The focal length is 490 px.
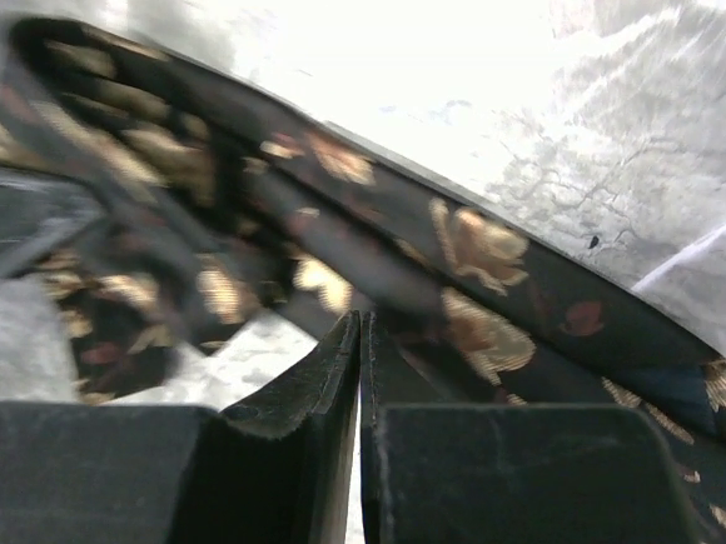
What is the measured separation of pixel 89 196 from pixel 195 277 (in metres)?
0.04

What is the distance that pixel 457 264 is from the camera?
0.460ft

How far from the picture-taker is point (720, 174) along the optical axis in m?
0.11

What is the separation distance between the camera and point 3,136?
6.44 inches

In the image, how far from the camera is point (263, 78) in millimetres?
153

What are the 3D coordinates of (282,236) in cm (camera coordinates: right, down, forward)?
(-2.7, -1.2, 16.7)

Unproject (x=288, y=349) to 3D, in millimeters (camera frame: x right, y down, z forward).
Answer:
(-29, 30, 193)

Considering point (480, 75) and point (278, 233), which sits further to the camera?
point (278, 233)

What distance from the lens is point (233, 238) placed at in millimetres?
163

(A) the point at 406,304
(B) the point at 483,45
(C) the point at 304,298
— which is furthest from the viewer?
(C) the point at 304,298

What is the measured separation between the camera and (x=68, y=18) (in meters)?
0.18

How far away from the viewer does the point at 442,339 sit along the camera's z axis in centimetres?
14.6

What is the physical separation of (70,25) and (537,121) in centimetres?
15.7

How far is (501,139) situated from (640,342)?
6.4 cm

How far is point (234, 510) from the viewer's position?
0.04 m

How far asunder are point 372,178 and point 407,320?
0.144 ft

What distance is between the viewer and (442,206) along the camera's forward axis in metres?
0.14

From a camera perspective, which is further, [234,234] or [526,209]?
[234,234]

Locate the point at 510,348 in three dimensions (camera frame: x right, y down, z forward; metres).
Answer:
(0.042, 0.022, 0.138)

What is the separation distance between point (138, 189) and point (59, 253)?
1.57 inches

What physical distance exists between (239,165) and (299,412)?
0.355 feet

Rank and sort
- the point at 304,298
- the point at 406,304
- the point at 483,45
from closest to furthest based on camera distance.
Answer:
the point at 483,45
the point at 406,304
the point at 304,298

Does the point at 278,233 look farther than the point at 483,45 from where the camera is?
Yes
